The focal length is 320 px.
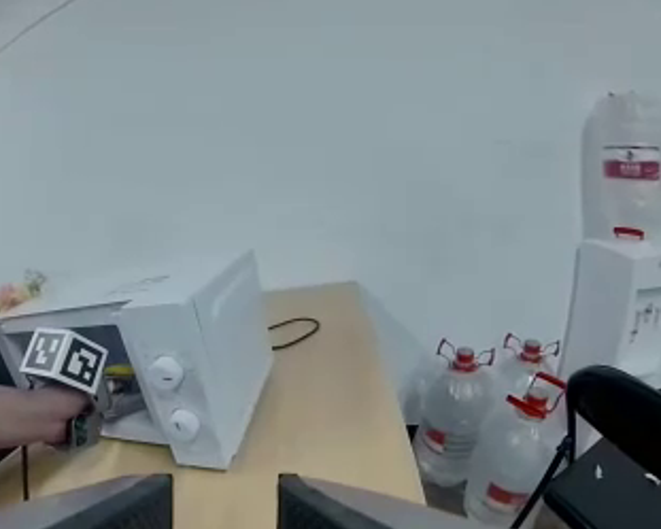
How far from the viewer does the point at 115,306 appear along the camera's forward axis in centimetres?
32.4

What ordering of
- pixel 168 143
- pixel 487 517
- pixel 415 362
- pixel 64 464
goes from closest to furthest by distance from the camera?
pixel 64 464 → pixel 487 517 → pixel 168 143 → pixel 415 362

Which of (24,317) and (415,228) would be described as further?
(415,228)

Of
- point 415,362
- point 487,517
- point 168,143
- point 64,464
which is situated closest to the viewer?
point 64,464

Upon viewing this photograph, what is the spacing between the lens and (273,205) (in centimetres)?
108.1

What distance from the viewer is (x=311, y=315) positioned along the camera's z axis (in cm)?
88.5

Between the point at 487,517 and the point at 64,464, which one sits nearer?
the point at 64,464

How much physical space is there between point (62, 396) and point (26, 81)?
1500 millimetres

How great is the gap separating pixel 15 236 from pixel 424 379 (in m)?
1.88

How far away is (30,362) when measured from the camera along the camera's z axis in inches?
10.10

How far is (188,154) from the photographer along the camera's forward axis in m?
1.03

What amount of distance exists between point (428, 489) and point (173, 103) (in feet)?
5.50

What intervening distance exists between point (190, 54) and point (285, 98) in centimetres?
37.5

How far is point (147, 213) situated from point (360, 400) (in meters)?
1.00

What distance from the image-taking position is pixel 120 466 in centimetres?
34.2

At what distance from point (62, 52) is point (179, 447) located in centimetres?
152.5

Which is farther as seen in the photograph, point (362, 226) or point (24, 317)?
point (362, 226)

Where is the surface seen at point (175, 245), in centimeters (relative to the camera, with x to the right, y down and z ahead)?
(-55.8, -8.4, 108.5)

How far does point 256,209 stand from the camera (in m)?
1.08

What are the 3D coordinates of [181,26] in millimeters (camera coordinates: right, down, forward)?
(-451, -865, 944)

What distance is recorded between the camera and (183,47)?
3.148ft

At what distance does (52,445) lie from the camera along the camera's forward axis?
0.854 feet

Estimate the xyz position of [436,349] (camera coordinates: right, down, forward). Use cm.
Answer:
(40.4, 30.3, 120.4)
